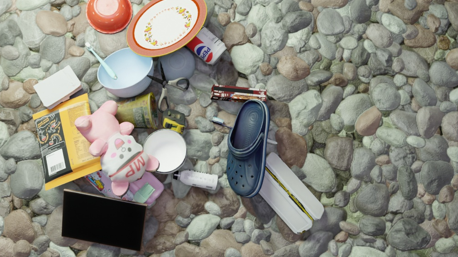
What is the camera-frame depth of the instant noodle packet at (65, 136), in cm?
106.3
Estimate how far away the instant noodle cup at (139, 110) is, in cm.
108.4
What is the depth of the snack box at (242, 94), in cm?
111.5
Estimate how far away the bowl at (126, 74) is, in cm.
108.8
